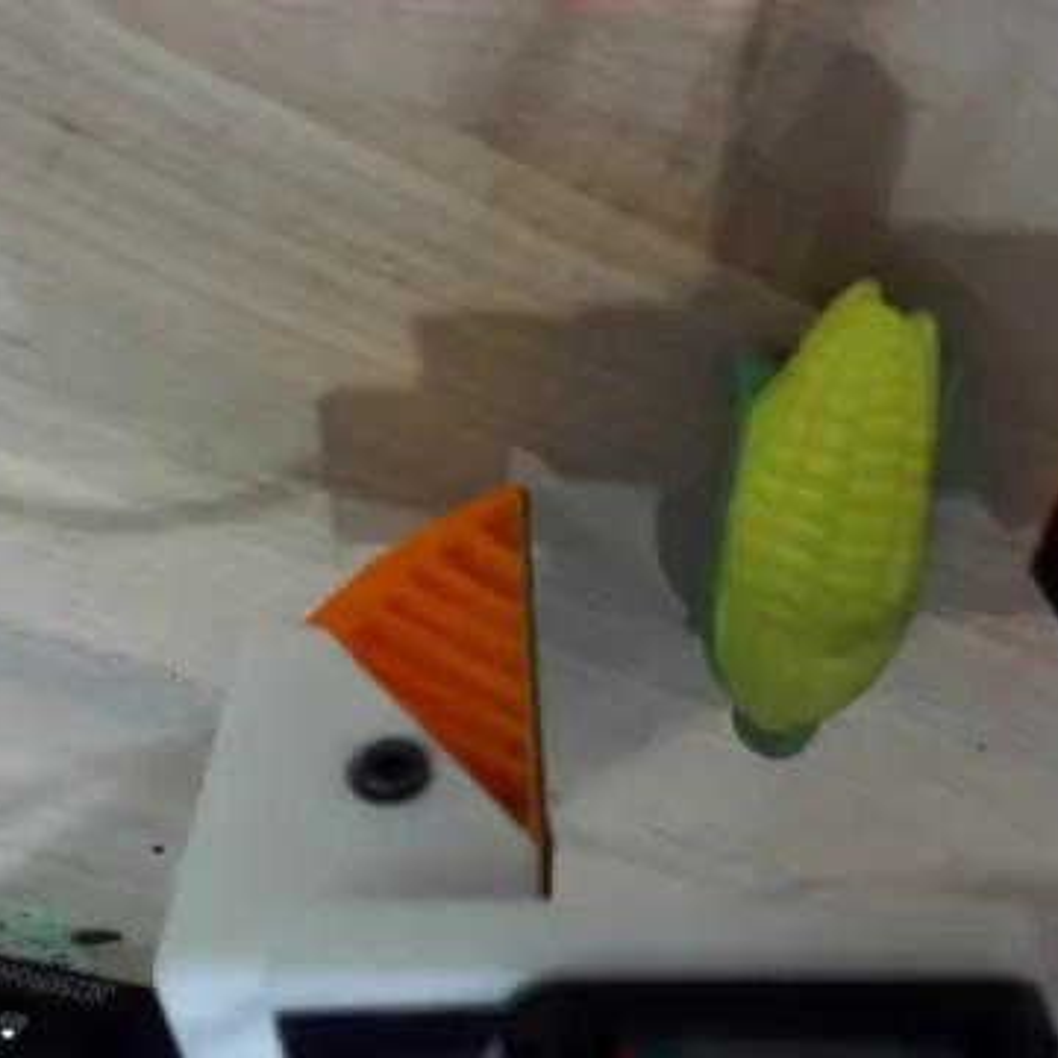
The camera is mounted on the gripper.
**Question:** Check whether the vegetable at 827,504 measures more than 5.3 cm from side to side. True or false?
**Answer:** False

**Question:** What is the depth value of the vegetable at 827,504 (centimetres)? Answer in a sentence.
**Answer:** It's 17.1 cm away.

